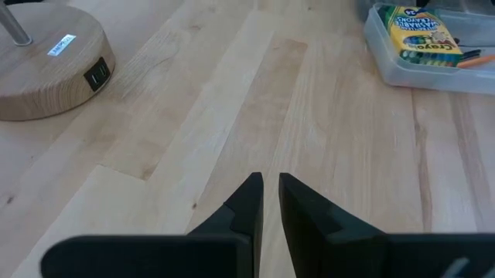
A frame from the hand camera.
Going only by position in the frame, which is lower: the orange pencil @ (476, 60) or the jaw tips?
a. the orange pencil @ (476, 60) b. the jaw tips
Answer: b
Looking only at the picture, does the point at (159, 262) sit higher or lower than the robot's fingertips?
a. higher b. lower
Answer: b
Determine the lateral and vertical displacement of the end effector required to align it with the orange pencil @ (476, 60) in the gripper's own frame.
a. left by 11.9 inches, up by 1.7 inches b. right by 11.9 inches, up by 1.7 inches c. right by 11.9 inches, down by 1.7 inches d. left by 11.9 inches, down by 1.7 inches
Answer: b
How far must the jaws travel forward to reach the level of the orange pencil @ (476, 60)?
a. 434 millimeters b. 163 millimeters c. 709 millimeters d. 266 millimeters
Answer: d
